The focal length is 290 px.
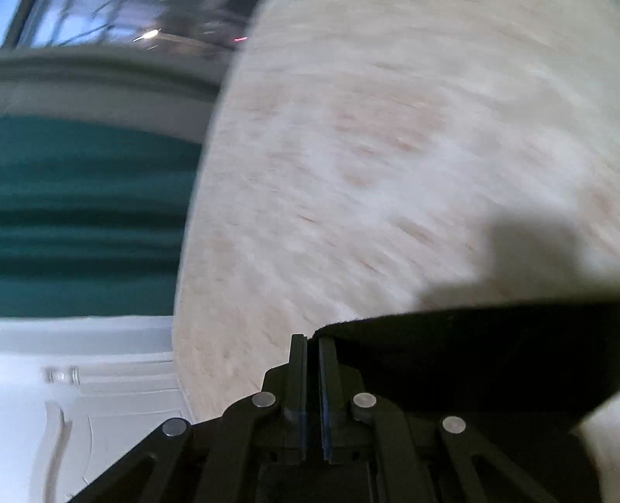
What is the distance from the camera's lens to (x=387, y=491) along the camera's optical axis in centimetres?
3.8

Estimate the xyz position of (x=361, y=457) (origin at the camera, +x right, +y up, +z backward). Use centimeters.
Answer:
(1.1, -4.5, -5.6)

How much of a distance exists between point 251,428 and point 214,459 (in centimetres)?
1.3

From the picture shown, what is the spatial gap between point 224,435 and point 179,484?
1.7 centimetres

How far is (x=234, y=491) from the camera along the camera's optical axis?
0.04 meters

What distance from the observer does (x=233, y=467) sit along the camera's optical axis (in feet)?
0.15

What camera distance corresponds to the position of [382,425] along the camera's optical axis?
0.06m

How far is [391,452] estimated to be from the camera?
0.05 m

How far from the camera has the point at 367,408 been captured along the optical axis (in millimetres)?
64

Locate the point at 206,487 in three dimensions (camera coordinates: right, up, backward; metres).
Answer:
(-0.020, -0.041, -0.039)

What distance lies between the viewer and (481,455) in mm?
46

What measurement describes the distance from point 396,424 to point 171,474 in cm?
5.1

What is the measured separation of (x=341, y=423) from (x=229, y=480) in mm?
31

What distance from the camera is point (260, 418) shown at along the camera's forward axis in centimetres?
6.3
